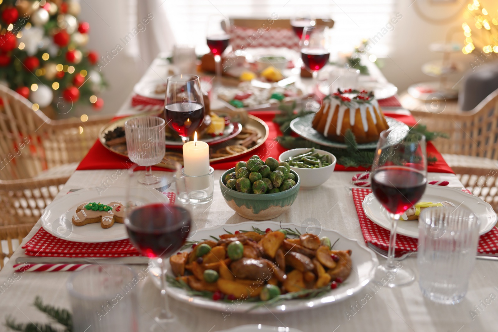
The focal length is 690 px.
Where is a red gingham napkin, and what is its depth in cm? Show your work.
Position in the image: (79, 248)
Opposite edges: (25, 251), (173, 202)
Size in the image = sqrt((173 - 25)^2 + (251 - 202)^2) = 156 px
Real size ≈ 24.5 cm
Depth = focal length * real size / size in the image = 690 * 24.5 / 156 = 108.4 cm
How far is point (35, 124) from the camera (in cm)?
195.4
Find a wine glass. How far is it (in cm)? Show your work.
Position in the image: (399, 187)
Opposite edges: (393, 286), (402, 132)
Size in the image = sqrt((402 - 393)^2 + (286 - 132)^2) = 154 px
Real size ≈ 22.6 cm
Depth = focal length * real size / size in the image = 690 * 22.6 / 154 = 101.3 cm
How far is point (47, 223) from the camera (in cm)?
112.8
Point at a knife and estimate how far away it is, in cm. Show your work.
Position in the image: (84, 259)
Opposite edges: (15, 259), (148, 261)
Size in the image = sqrt((148 - 15)^2 + (261 - 259)^2) = 133 px
Real size ≈ 20.3 cm
Depth = focal length * real size / size in the image = 690 * 20.3 / 133 = 105.3 cm
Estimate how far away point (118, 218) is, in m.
1.14
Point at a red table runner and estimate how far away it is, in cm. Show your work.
Position in the image: (265, 150)
Opposite edges: (86, 156), (429, 144)
Size in the image = sqrt((429 - 86)^2 + (156 - 144)^2) = 343 px
Real size ≈ 73.2 cm
Depth = focal length * real size / size in the image = 690 * 73.2 / 343 = 147.3 cm
